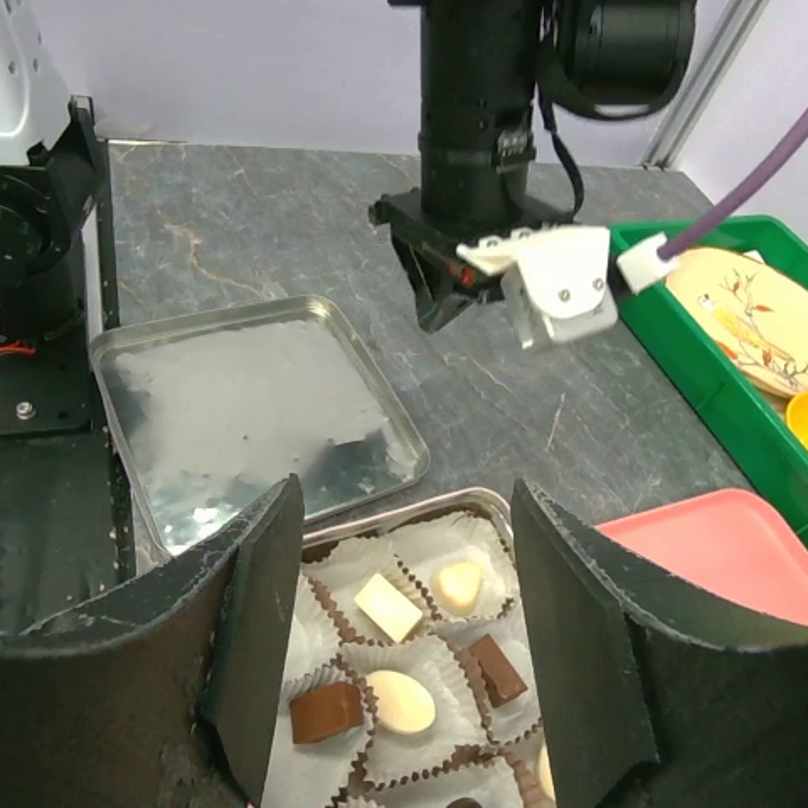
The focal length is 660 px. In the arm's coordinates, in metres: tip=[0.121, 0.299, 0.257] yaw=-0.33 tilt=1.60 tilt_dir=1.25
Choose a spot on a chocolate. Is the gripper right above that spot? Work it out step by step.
Chocolate: pixel (327, 711)
Where the gripper would land: (295, 759)
Gap right in the image ≈ 0.010 m
Gap up in the image ≈ 0.017 m
Image right, in the arm's axes = (cos(yaw), sin(yaw)) = (cos(-0.33), sin(-0.33)) = (0.946, -0.324)
Image up, in the arm's axes = (-sin(yaw), cos(yaw)) = (0.324, 0.946)
Move = gap right × image right + gap up × image up = 0.010 × (0.946, -0.324) + 0.017 × (0.324, 0.946) = (0.015, 0.013) m
Target = tip + move = (0.121, 0.299) + (0.015, 0.013) = (0.136, 0.312) m
Distance to move = √(0.015² + 0.013²) = 0.01985 m
Lined up (within 0.02 m)? 0.01985 < 0.02, so yes
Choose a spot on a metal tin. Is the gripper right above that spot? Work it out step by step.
Metal tin: pixel (238, 399)
Where the gripper would land: (295, 759)
Gap right in the image ≈ -0.065 m
Gap up in the image ≈ 0.225 m
Image right, in the arm's axes = (cos(yaw), sin(yaw)) = (cos(-0.33), sin(-0.33)) = (0.946, -0.324)
Image up, in the arm's axes = (-sin(yaw), cos(yaw)) = (0.324, 0.946)
Move = gap right × image right + gap up × image up = -0.065 × (0.946, -0.324) + 0.225 × (0.324, 0.946) = (0.011, 0.234) m
Target = tip + move = (0.121, 0.299) + (0.011, 0.234) = (0.132, 0.533) m
Distance to move = √(0.011² + 0.234²) = 0.234 m
Lined up (within 0.02 m)? 0.234 ≥ 0.02, so no
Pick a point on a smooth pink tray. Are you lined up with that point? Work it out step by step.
Smooth pink tray: pixel (728, 542)
Where the gripper would land: (295, 759)
Gap right in the image ≈ 0.296 m
Gap up in the image ≈ 0.160 m
Image right, in the arm's axes = (cos(yaw), sin(yaw)) = (cos(-0.33), sin(-0.33)) = (0.946, -0.324)
Image up, in the arm's axes = (-sin(yaw), cos(yaw)) = (0.324, 0.946)
Move = gap right × image right + gap up × image up = 0.296 × (0.946, -0.324) + 0.160 × (0.324, 0.946) = (0.332, 0.055) m
Target = tip + move = (0.121, 0.299) + (0.332, 0.055) = (0.453, 0.354) m
Distance to move = √(0.332² + 0.055²) = 0.337 m
Lined up (within 0.02 m)? 0.337 ≥ 0.02, so no
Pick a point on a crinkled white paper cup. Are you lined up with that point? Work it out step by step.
Crinkled white paper cup: pixel (440, 542)
Where the gripper would land: (295, 759)
Gap right in the image ≈ 0.072 m
Gap up in the image ≈ 0.122 m
Image right, in the arm's axes = (cos(yaw), sin(yaw)) = (cos(-0.33), sin(-0.33)) = (0.946, -0.324)
Image up, in the arm's axes = (-sin(yaw), cos(yaw)) = (0.324, 0.946)
Move = gap right × image right + gap up × image up = 0.072 × (0.946, -0.324) + 0.122 × (0.324, 0.946) = (0.108, 0.092) m
Target = tip + move = (0.121, 0.299) + (0.108, 0.092) = (0.229, 0.391) m
Distance to move = √(0.108² + 0.092²) = 0.142 m
Lined up (within 0.02 m)? 0.142 ≥ 0.02, so no
